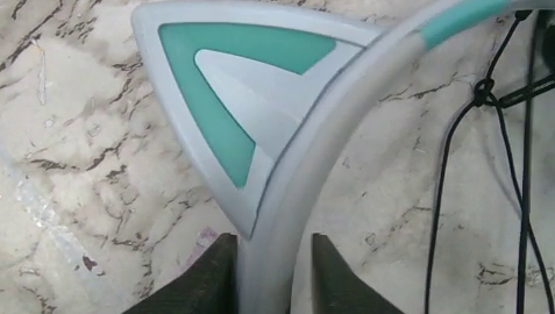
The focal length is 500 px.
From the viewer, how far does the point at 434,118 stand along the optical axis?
6.64 inches

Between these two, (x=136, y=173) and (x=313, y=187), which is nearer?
(x=313, y=187)

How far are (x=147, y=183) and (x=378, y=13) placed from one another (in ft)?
0.307

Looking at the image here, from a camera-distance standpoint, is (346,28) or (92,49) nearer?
(346,28)

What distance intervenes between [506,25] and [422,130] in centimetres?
4.6

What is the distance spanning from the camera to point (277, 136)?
0.091 meters

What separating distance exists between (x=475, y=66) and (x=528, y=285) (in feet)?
0.261

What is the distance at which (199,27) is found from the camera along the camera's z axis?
0.086 meters

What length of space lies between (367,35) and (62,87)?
0.109 metres

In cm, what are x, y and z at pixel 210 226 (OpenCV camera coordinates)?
(-2.2, 2.3, 16.5)

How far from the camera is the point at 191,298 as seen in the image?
0.306ft

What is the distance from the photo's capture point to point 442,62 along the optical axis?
168 mm

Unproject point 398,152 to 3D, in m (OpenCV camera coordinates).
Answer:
(0.041, -0.001, 0.168)

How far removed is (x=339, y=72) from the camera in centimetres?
9.1

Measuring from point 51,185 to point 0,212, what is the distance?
0.018 meters

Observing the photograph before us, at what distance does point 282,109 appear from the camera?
9.1cm

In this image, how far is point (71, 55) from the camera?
0.161 m

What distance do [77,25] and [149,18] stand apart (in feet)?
0.285

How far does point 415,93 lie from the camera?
0.551ft

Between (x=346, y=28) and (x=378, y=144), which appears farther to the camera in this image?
(x=378, y=144)

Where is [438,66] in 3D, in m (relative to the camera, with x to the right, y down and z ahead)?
(0.054, -0.030, 0.168)
